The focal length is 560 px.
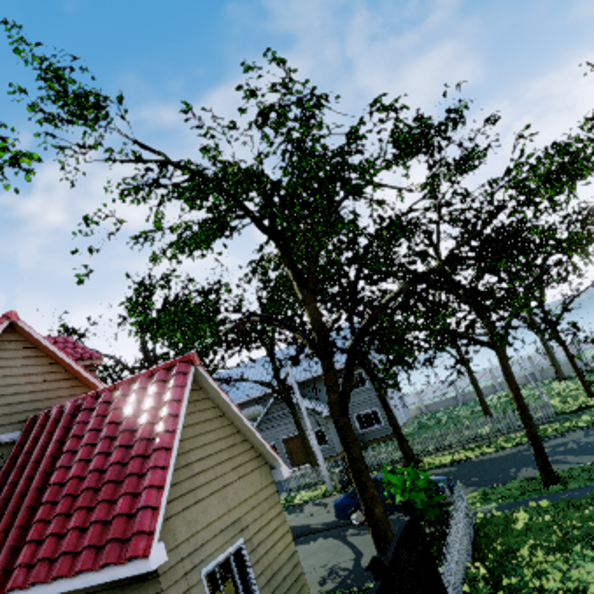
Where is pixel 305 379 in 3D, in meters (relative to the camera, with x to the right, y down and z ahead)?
(0.38, 6.41, 45.75)

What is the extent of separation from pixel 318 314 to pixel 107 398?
5.57 meters

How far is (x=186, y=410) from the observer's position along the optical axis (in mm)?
12629

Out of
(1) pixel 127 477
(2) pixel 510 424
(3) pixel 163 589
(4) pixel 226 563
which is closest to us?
(3) pixel 163 589

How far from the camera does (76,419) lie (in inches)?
529

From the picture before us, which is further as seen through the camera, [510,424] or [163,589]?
[510,424]

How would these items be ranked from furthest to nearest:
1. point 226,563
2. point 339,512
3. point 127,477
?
point 339,512, point 226,563, point 127,477

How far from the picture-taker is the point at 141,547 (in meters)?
9.41

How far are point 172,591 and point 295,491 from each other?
26.3 metres

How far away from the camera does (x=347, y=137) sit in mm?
11818

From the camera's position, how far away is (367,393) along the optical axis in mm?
44851

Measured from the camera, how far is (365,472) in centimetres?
1378

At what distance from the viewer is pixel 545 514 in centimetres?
1683

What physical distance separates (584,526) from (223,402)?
30.7ft

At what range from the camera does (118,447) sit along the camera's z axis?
1166 cm

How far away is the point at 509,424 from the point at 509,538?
19.7 metres

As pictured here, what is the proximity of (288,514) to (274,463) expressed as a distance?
15428mm

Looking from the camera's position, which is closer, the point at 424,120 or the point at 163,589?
the point at 163,589

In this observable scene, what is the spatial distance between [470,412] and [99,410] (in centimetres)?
3697

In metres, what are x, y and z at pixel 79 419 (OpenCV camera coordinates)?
(-5.27, 2.92, 13.15)

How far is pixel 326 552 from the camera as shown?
19970mm

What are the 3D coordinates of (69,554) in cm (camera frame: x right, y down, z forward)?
(-416, 462, 1004)

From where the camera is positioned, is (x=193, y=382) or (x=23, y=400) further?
(x=23, y=400)
